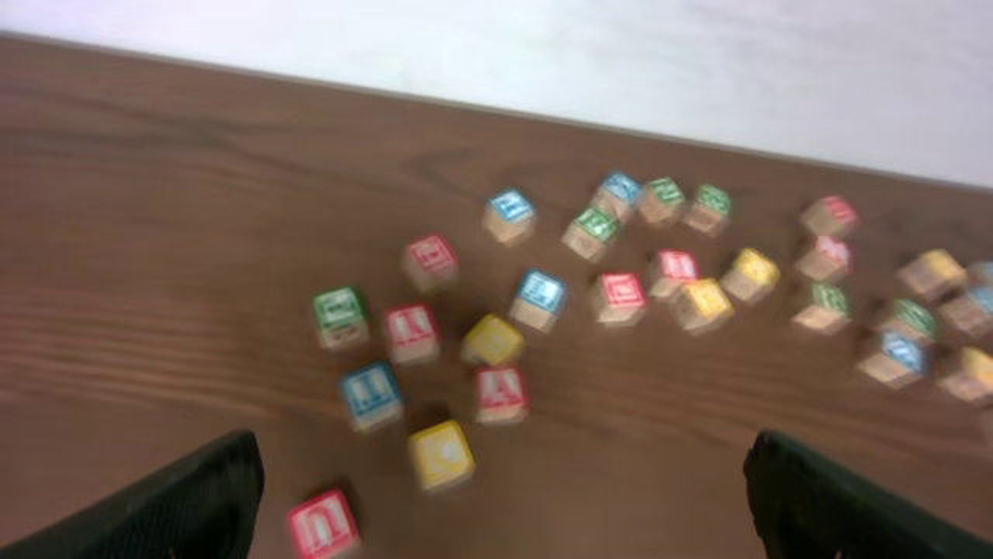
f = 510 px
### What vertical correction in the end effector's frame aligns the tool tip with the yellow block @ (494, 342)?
Down: 0.129 m.

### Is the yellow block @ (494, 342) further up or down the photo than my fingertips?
Up.

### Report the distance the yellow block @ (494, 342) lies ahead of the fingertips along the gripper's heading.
0.237 m.

